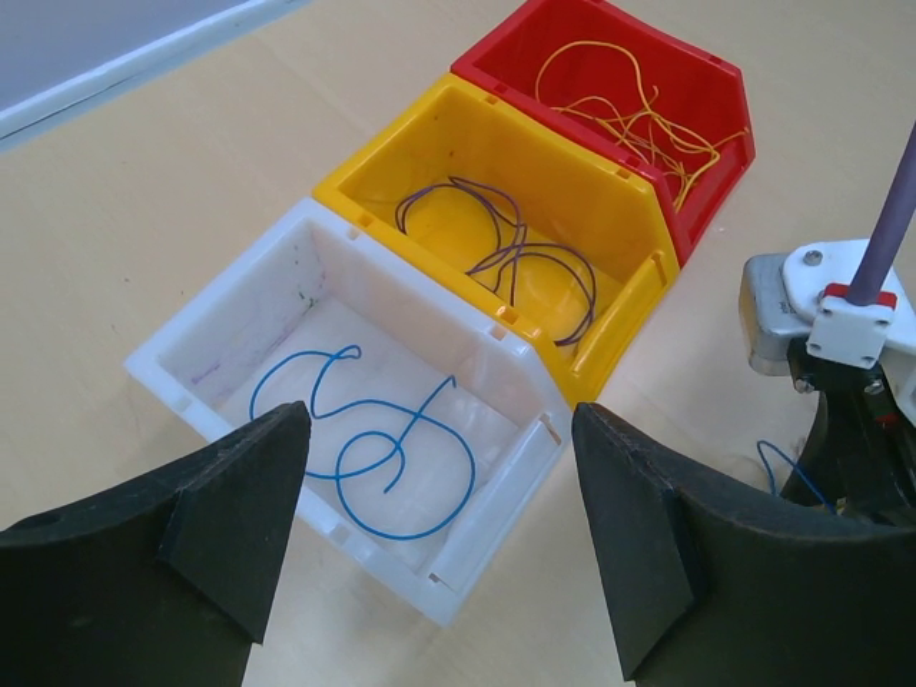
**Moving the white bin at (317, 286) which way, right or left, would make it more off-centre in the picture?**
left

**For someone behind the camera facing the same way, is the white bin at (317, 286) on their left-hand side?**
yes

